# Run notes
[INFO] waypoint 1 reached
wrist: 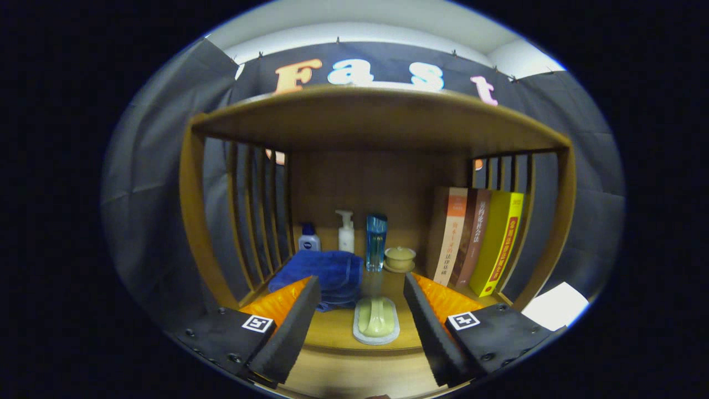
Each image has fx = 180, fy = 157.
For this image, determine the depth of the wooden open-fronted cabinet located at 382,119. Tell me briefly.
24.7 cm from the camera.
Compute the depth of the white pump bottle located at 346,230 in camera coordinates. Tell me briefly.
Close to 51.8 cm.
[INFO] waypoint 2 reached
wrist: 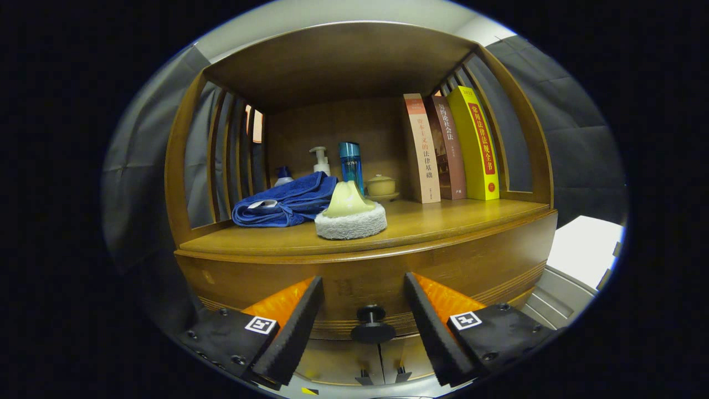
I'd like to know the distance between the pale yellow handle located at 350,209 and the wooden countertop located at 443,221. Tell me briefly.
Somewhere around 10.8 cm.
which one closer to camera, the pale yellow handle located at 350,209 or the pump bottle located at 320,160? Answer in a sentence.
That's the pale yellow handle.
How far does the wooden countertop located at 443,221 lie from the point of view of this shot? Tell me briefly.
Roughly 19.3 cm from the viewpoint.
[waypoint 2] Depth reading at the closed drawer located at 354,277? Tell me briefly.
Close to 14.9 cm.
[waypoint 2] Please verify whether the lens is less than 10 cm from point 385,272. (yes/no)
No
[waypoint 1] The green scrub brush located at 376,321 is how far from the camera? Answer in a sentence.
The camera is 23.3 cm from the green scrub brush located at 376,321.
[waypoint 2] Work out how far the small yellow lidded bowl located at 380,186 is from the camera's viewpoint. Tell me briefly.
Maybe 44.8 cm.
